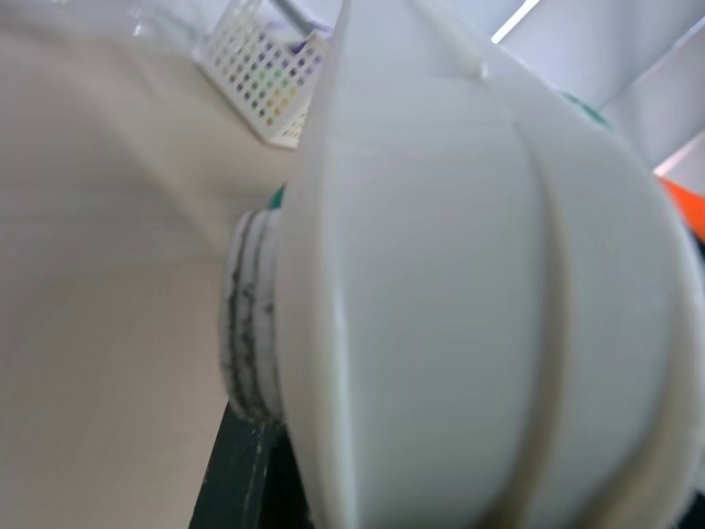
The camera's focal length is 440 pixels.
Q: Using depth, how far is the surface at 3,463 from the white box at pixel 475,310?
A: About 0.183 m apart.
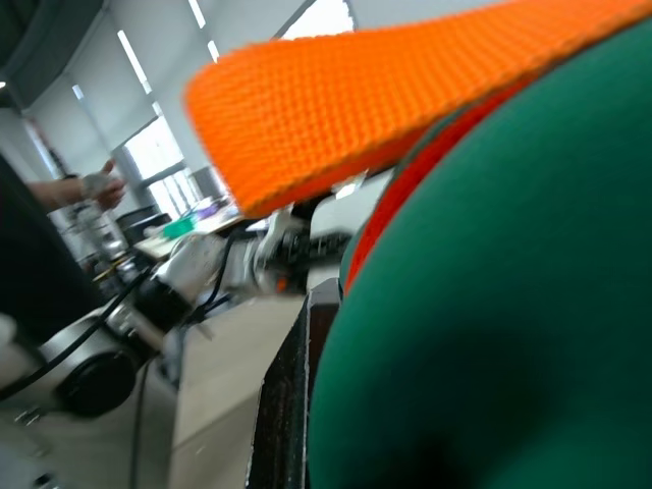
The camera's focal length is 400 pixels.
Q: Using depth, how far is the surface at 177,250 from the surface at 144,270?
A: About 0.036 m apart.
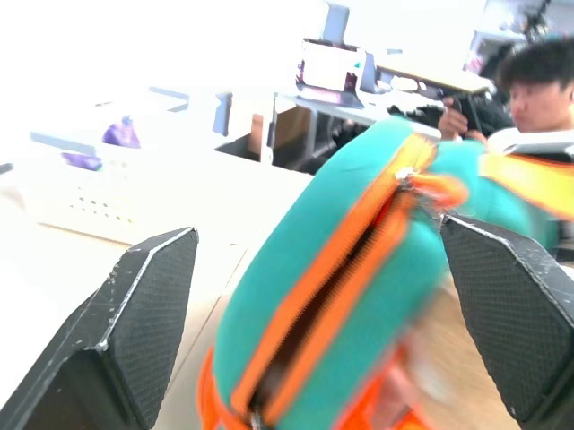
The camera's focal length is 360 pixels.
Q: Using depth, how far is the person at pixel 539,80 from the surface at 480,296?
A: About 1.041 m apart.
